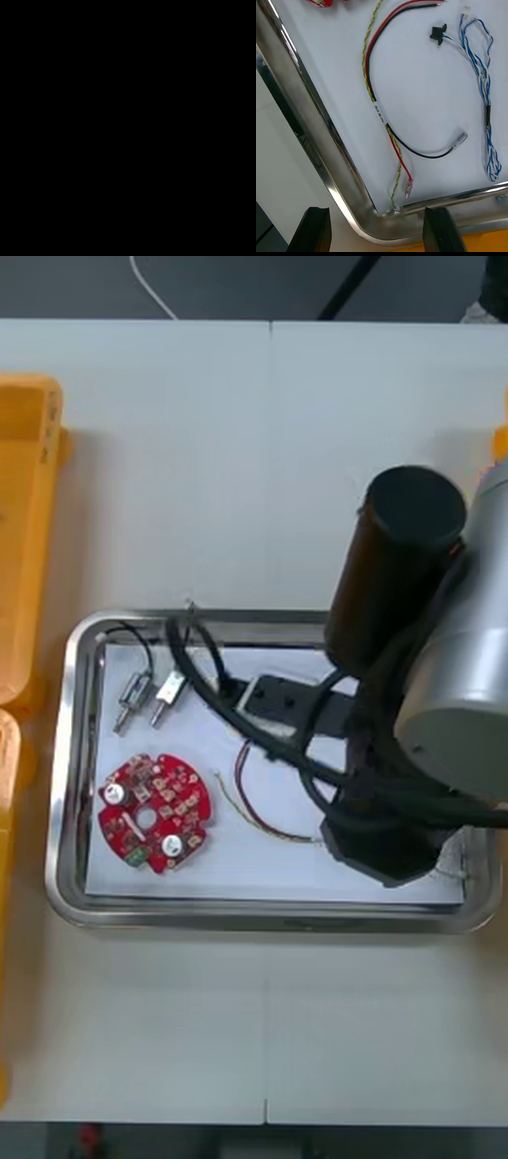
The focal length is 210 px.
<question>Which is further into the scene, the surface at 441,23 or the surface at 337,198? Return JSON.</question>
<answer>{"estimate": "surface at 337,198"}</answer>
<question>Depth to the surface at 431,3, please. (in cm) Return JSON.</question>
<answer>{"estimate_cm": 15.0}</answer>
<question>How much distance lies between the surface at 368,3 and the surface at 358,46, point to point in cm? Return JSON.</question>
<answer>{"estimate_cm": 3.3}</answer>
